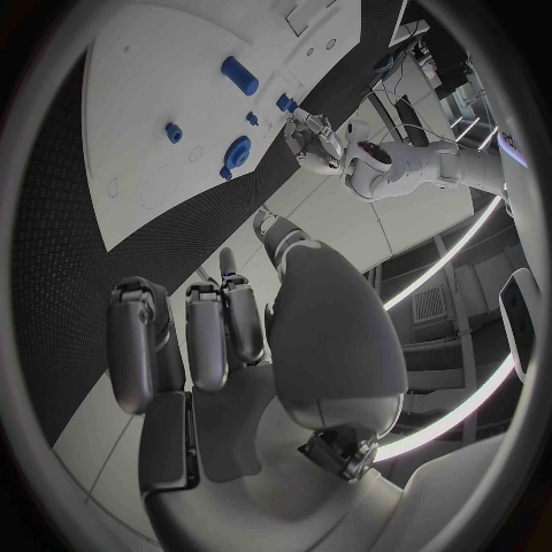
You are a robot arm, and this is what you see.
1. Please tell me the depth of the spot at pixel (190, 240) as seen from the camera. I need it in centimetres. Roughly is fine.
Approximately 42 centimetres.
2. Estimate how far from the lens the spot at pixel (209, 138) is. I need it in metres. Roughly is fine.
Close to 0.17 metres.
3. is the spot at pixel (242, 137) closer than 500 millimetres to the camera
Yes
